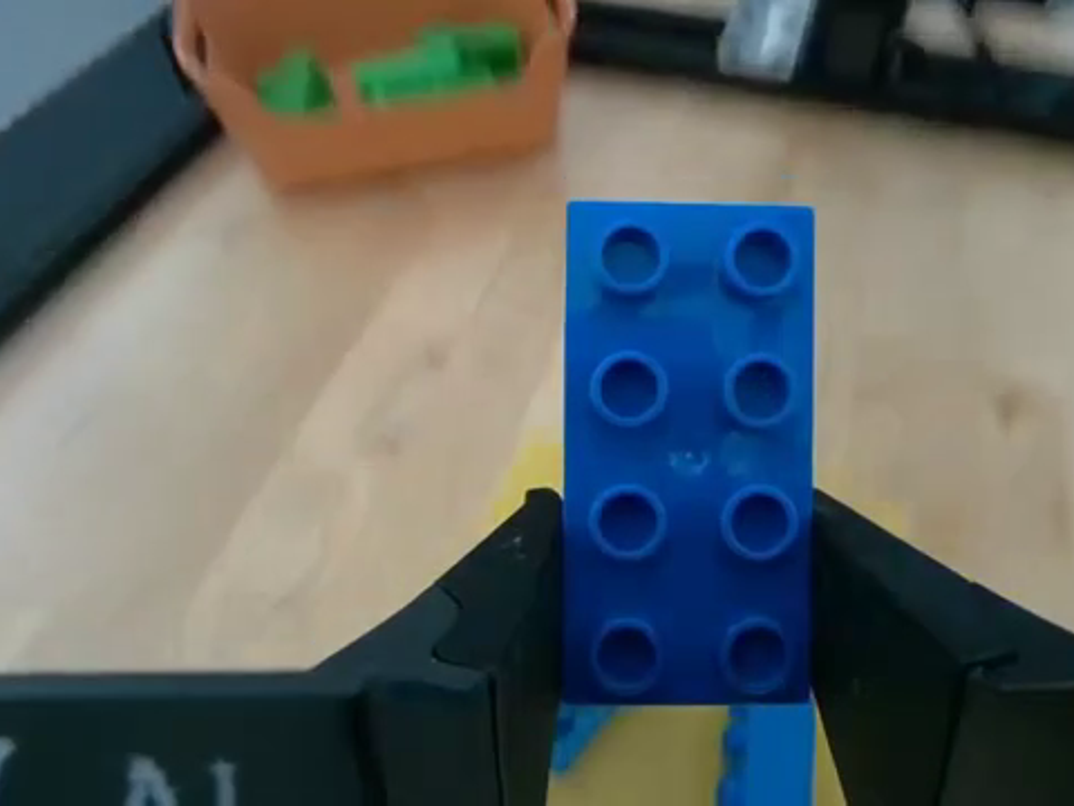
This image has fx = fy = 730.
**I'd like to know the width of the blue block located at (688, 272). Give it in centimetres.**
3.2 centimetres

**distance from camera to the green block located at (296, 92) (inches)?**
16.4 inches

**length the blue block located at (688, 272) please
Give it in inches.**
2.5 inches

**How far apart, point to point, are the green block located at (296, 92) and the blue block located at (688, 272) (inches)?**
16.0 inches

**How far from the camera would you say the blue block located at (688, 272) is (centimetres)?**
9.6 centimetres

